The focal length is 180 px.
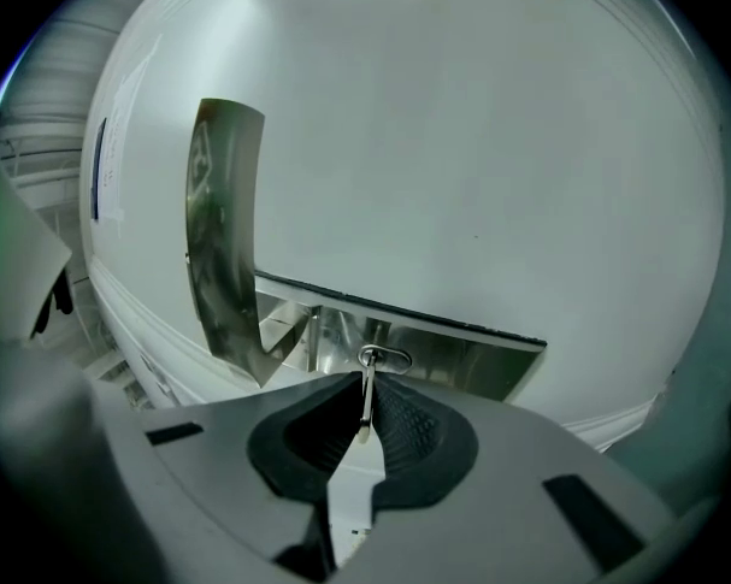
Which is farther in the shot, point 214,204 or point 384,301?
point 384,301

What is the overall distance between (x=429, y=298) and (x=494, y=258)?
0.05 m

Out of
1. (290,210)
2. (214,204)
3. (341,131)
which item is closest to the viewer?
(214,204)

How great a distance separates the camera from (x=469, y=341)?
0.355 ft

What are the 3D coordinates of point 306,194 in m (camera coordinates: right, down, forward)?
(-0.036, -0.058, 0.099)

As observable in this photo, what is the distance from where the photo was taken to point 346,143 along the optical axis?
85 millimetres

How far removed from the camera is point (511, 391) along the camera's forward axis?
12.5 cm

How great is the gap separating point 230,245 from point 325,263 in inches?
2.28

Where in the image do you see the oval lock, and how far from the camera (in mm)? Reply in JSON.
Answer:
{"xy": [387, 358], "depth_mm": 132}

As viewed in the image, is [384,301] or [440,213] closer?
[440,213]

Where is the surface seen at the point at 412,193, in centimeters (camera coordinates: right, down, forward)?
(2.5, -5.4, 8.9)

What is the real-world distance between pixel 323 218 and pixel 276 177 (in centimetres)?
4.3

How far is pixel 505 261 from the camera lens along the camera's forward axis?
0.09m

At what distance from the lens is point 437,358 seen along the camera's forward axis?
11.7 centimetres

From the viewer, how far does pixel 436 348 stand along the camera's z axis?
11.4 centimetres

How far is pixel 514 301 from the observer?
0.328 ft

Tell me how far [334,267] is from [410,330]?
0.06 metres

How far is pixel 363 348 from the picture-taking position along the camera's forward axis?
0.432 feet
